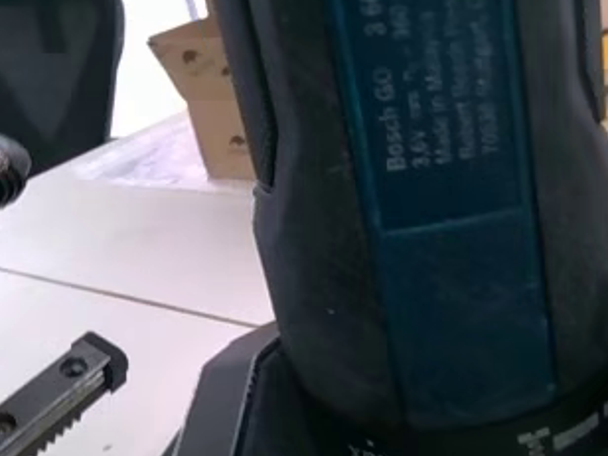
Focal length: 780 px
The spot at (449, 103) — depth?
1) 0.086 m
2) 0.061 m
2
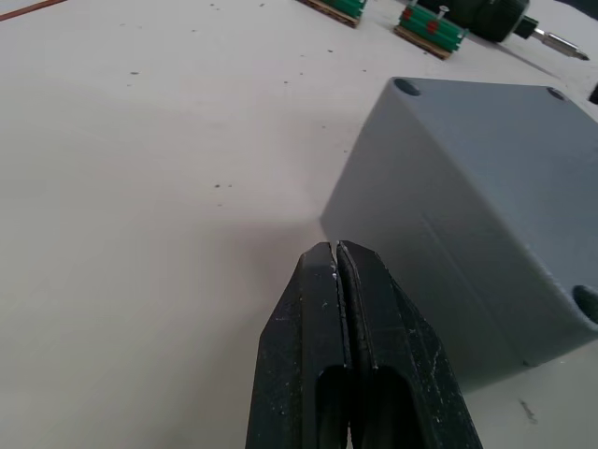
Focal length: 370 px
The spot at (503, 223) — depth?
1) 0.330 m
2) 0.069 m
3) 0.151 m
2
